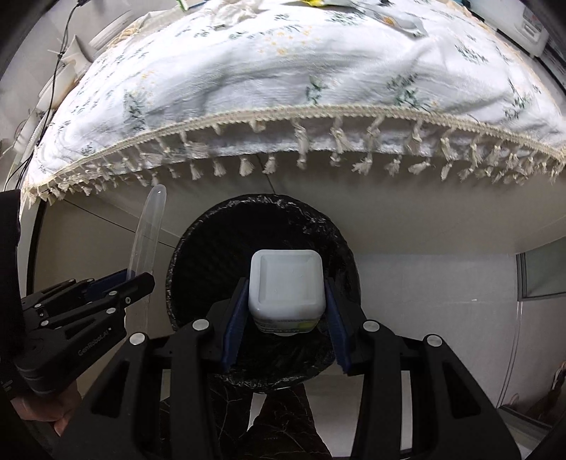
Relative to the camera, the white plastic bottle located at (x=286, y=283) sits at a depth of 111 mm.
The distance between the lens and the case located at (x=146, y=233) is 187 mm.
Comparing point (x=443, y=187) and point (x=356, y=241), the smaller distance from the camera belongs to point (x=443, y=187).
